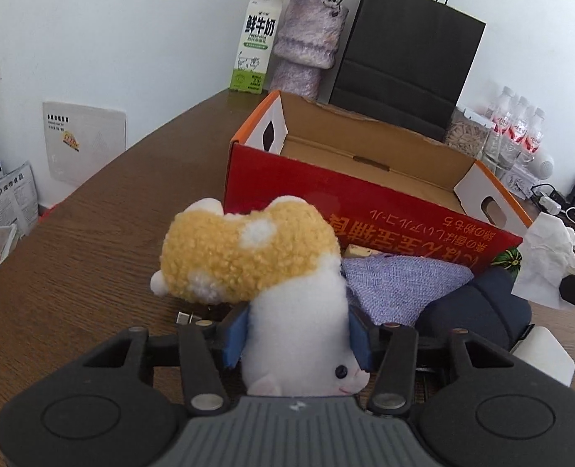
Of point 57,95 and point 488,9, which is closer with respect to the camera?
point 488,9

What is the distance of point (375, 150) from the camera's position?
43.5 centimetres

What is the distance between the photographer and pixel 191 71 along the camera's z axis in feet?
2.307

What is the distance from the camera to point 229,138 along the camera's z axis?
40.8 centimetres

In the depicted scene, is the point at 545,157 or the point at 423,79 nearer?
the point at 423,79

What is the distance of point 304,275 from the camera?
0.142 metres

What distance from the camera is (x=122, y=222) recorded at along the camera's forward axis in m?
0.234

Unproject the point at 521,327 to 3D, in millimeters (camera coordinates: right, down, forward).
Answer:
(193, 78, 195)

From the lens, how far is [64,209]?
0.226 meters

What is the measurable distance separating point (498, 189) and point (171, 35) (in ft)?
2.633

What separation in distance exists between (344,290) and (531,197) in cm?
76.3

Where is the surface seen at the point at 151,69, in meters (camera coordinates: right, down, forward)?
(-0.377, -0.449, 0.708)

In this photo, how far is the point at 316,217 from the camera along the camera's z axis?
0.526ft

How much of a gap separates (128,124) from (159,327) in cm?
85.4

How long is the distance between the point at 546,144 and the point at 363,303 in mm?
855

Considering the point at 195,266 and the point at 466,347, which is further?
the point at 195,266

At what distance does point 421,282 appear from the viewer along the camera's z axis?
0.220 metres

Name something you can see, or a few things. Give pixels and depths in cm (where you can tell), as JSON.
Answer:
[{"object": "box", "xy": [368, 173]}, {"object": "plush toy", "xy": [285, 289], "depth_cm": 13.8}]
